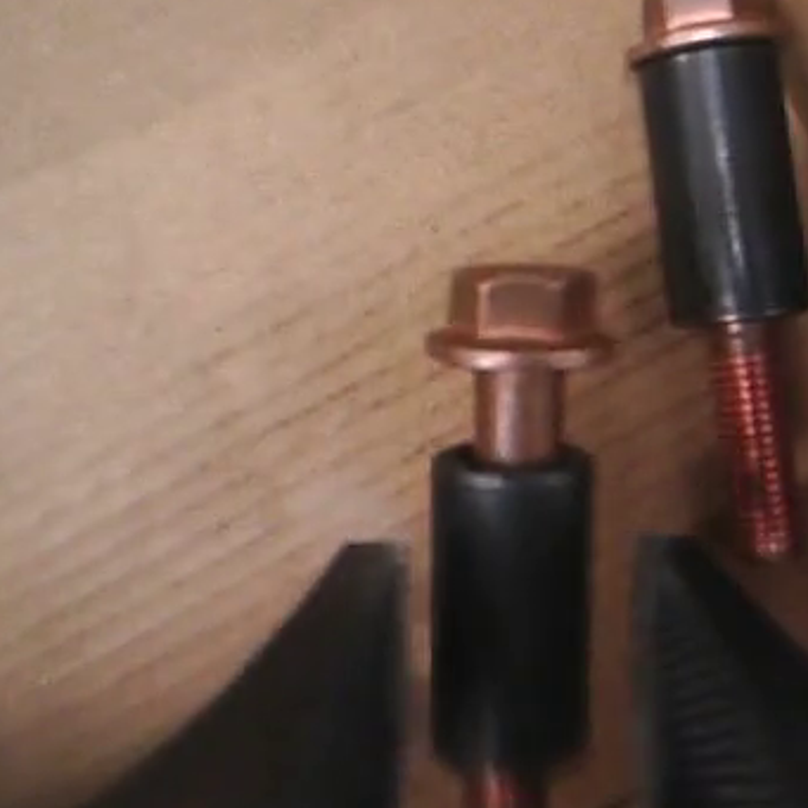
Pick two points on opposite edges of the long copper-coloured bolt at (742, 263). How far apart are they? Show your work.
Real size ~ 1.8 cm
Endpoints: (663, 274), (804, 256)
Size in pixels = sqrt((804 - 663)**2 + (274 - 256)**2) = 142 px
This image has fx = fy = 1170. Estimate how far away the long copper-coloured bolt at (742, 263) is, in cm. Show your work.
Depth = focal length * real size / size in pixels = 1170 * 1.8 / 142 = 14.8 cm
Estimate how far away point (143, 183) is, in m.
0.15
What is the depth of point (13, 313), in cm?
14.8
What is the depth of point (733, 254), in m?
0.15
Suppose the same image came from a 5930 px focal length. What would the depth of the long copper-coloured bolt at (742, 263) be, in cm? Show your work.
Depth = focal length * real size / size in pixels = 5930 * 1.8 / 142 = 75.2 cm
